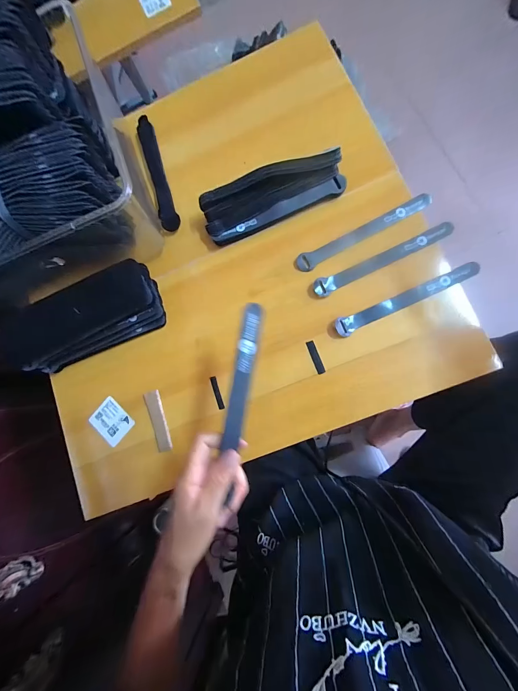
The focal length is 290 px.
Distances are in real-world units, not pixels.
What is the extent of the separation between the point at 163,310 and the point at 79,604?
1.554 ft

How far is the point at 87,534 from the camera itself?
49.8 cm

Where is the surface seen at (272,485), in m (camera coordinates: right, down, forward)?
(0.019, 0.206, 0.421)

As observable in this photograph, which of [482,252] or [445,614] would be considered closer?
[445,614]

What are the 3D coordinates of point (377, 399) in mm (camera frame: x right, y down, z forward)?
(151, 69, 363)

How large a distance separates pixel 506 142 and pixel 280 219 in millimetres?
1477

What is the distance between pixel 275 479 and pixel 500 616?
0.268 metres

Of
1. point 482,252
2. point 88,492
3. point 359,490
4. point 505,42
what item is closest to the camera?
point 359,490

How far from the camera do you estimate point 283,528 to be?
39.0 centimetres

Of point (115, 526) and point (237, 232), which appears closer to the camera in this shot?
point (237, 232)

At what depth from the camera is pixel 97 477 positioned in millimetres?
545

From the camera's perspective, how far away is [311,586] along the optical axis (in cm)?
26.2

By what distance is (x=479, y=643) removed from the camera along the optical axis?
0.187 m

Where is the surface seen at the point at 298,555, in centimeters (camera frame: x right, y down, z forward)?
(4.1, 22.1, 30.1)

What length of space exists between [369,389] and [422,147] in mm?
891

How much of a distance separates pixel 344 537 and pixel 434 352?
0.247 metres

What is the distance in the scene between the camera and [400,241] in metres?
0.389

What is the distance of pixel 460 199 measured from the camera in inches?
33.22

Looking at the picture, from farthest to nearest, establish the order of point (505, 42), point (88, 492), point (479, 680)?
1. point (505, 42)
2. point (88, 492)
3. point (479, 680)

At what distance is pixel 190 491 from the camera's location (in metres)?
0.263

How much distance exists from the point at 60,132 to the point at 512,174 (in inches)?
68.13

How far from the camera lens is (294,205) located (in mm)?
411

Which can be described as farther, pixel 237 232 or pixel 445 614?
pixel 237 232
